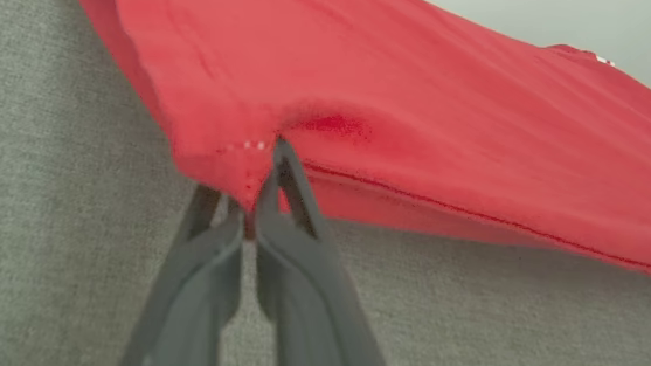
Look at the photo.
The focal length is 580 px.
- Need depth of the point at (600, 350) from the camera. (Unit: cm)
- Depth: 22.0 cm.
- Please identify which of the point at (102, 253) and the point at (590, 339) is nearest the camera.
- The point at (102, 253), by the look of it.
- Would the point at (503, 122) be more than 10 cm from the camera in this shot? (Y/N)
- Y
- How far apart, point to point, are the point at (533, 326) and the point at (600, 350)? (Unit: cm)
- They're about 3.1 cm apart.
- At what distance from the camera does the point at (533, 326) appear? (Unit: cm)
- Approximately 20.7 cm.
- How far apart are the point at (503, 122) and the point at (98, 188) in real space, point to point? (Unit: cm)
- approx 17.1 cm
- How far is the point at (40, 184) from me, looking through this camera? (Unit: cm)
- 13.4 cm, roughly.
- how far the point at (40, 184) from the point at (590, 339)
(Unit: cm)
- Roughly 18.9 cm.
